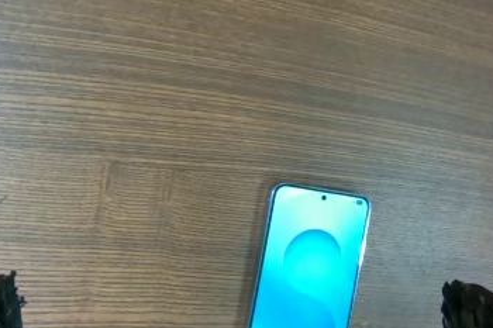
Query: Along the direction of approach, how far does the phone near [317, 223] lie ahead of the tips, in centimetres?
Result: 17.1
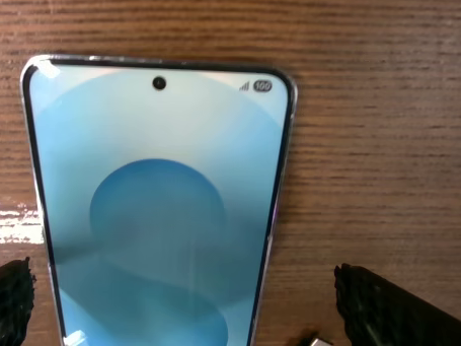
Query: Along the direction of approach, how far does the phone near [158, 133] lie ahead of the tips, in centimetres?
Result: 1.5
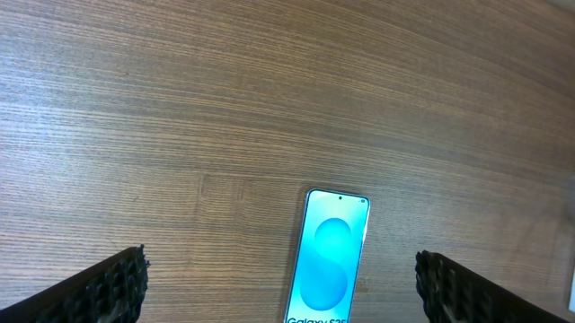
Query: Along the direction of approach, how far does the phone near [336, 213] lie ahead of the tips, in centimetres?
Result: 17.1
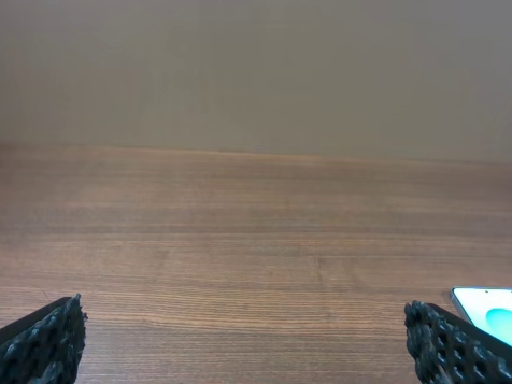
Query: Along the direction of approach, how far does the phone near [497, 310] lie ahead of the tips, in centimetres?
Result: 17.2
